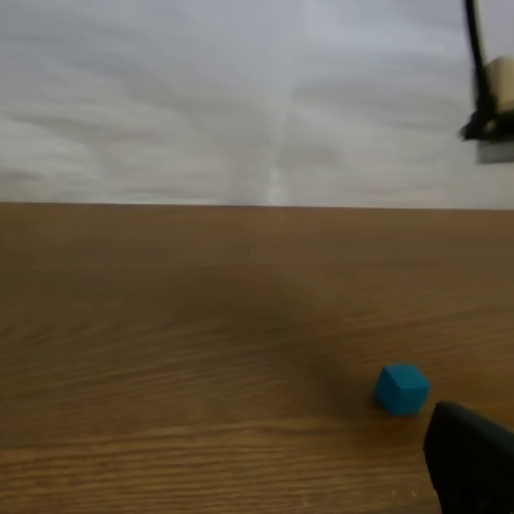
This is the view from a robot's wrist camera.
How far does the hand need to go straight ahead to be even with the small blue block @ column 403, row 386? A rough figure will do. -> ~20 cm
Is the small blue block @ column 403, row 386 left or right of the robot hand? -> Right
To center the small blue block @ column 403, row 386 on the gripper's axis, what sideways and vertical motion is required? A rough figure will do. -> Right by 14 cm, down by 16 cm
